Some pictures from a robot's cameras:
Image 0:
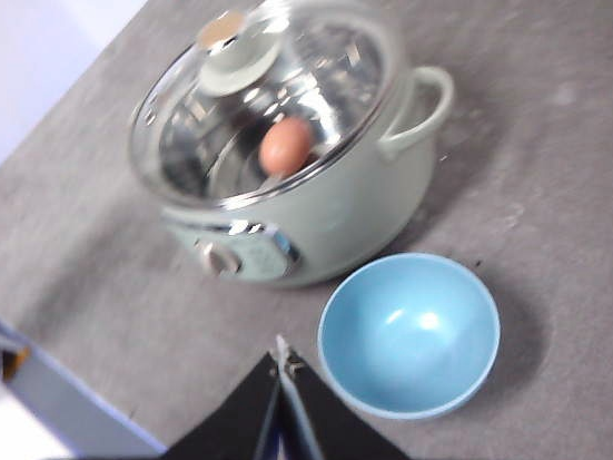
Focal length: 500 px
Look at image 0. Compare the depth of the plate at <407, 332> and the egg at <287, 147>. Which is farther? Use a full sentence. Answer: When the plate at <407, 332> and the egg at <287, 147> are compared by camera distance, the farther is the egg.
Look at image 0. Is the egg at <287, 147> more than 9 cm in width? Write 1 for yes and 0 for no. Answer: 0
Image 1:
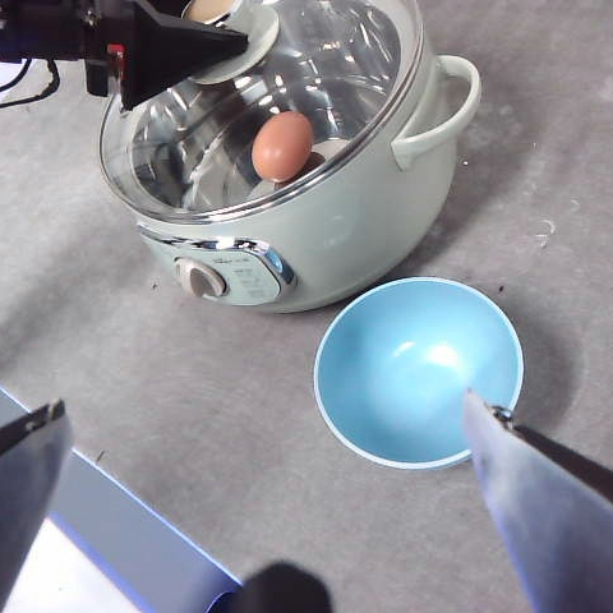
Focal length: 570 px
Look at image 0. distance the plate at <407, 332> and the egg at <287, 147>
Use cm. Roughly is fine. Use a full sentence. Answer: The plate at <407, 332> and the egg at <287, 147> are 19 cm apart.
